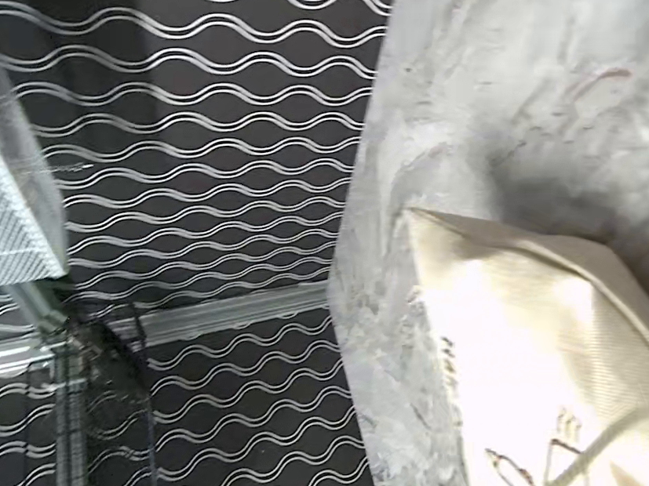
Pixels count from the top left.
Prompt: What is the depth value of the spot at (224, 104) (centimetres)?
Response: 62.9 cm

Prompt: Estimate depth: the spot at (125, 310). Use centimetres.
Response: 90.6 cm

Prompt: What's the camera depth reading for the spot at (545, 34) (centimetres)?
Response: 27.3 cm

